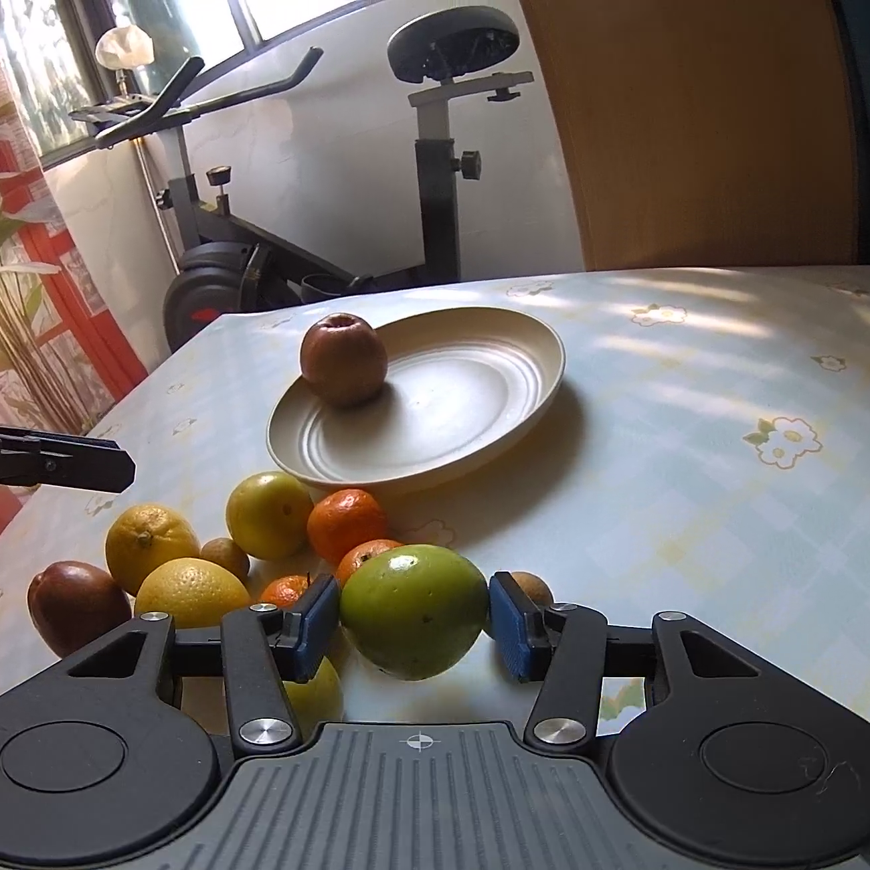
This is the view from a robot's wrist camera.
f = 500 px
**Would a left-to-right scan of this photo reach the green apple before the yellow-green fruit at [268, 514]?**
no

**Which way, rightward or leftward in the camera's view, must the green apple be slid to knock into the brown fruit at [77, 606]?**
leftward

**From which side of the photo should a sideways-moving cover start so that the yellow-green fruit at [268, 514] stays visible longer than the brown fruit at [77, 606], left or right?**
left

**Cutting a taut straight cable from the camera to each object, which object, the green apple or the brown fruit at [77, 606], gets the shorter cable?**
the green apple

